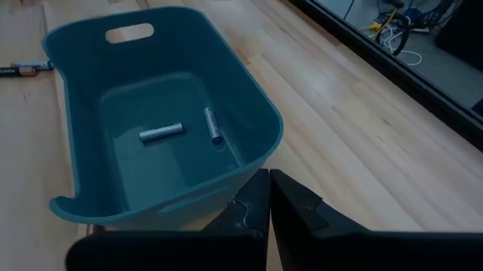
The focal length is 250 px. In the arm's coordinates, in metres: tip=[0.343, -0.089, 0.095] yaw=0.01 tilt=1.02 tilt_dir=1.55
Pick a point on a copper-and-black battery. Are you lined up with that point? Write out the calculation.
Copper-and-black battery: at (12, 71)
Going straight down, the gripper lands at: (251, 242)
Gap right in the image ≈ -0.277 m
Gap up in the image ≈ 0.181 m
Image right, in the arm's axes = (cos(yaw), sin(yaw)) = (cos(0.01), sin(0.01)) = (1.000, 0.010)
Image up, in the arm's axes = (-sin(yaw), cos(yaw)) = (-0.010, 1.000)
Move = gap right · image right + gap up · image up = -0.277 · (1.000, 0.010) + 0.181 · (-0.010, 1.000) = (-0.279, 0.178) m
Target = tip + move = (0.343, -0.089) + (-0.279, 0.178) = (0.064, 0.089) m
Distance to move = √((-0.279)² + 0.178²) = 0.331 m
Lined up (within 0.02 m)? 0.331 ≥ 0.02, so no
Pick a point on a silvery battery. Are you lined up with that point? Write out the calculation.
Silvery battery: at (155, 134)
Going straight down, the gripper lands at: (251, 242)
Gap right in the image ≈ -0.094 m
Gap up in the image ≈ 0.098 m
Image right, in the arm's axes = (cos(yaw), sin(yaw)) = (cos(0.01), sin(0.01)) = (1.000, 0.010)
Image up, in the arm's axes = (-sin(yaw), cos(yaw)) = (-0.010, 1.000)
Move = gap right · image right + gap up · image up = -0.094 · (1.000, 0.010) + 0.098 · (-0.010, 1.000) = (-0.095, 0.097) m
Target = tip + move = (0.343, -0.089) + (-0.095, 0.097) = (0.248, 0.008) m
Distance to move = √((-0.095)² + 0.097²) = 0.136 m
Lined up (within 0.02 m)? 0.136 ≥ 0.02, so no
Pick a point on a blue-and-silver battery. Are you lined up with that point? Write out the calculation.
Blue-and-silver battery: at (39, 65)
Going straight down, the gripper lands at: (251, 242)
Gap right in the image ≈ -0.254 m
Gap up in the image ≈ 0.196 m
Image right, in the arm's axes = (cos(yaw), sin(yaw)) = (cos(0.01), sin(0.01)) = (1.000, 0.010)
Image up, in the arm's axes = (-sin(yaw), cos(yaw)) = (-0.010, 1.000)
Move = gap right · image right + gap up · image up = -0.254 · (1.000, 0.010) + 0.196 · (-0.010, 1.000) = (-0.256, 0.193) m
Target = tip + move = (0.343, -0.089) + (-0.256, 0.193) = (0.087, 0.104) m
Distance to move = √((-0.256)² + 0.193²) = 0.321 m
Lined up (within 0.02 m)? 0.321 ≥ 0.02, so no
